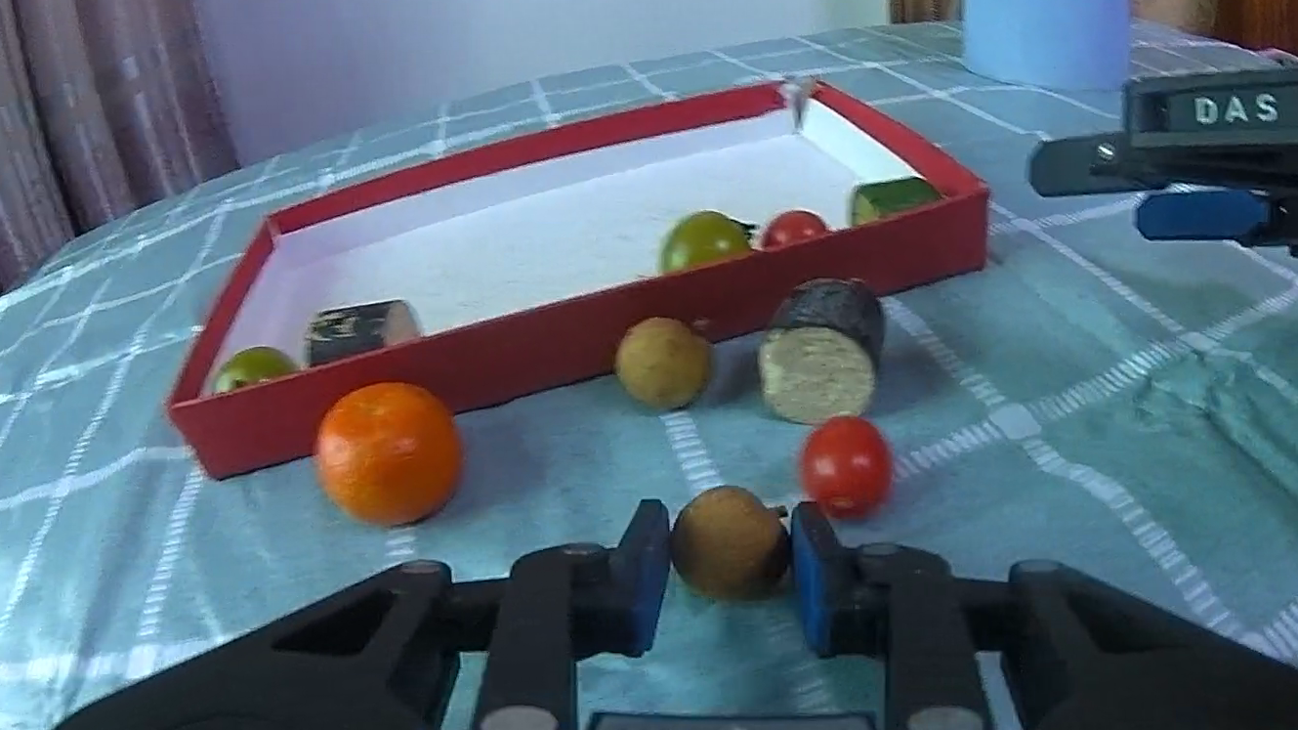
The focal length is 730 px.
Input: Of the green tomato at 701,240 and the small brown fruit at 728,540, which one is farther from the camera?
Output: Farther: the green tomato
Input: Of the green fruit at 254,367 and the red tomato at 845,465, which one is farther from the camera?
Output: Farther: the green fruit
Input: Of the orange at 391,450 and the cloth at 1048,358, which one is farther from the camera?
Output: Farther: the cloth
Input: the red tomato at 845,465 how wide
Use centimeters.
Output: Maybe 2.3 centimeters.
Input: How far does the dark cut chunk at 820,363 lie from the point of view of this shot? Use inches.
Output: It's roughly 8.0 inches from the lens.
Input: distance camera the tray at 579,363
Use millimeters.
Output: I'd estimate 233 millimeters.
